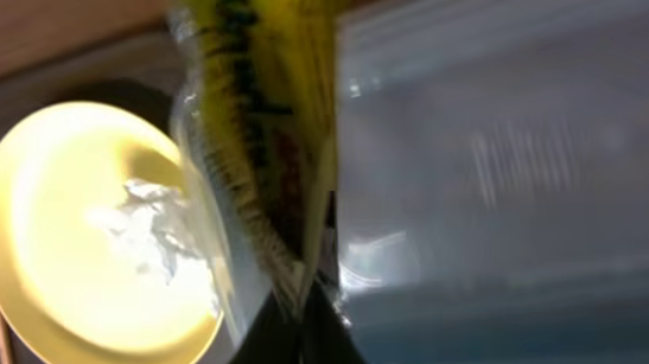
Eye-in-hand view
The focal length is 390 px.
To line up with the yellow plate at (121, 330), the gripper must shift left.
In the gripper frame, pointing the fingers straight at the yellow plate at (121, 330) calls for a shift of 116 millimetres left and 136 millimetres down.
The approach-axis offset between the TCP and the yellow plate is 123 millimetres.
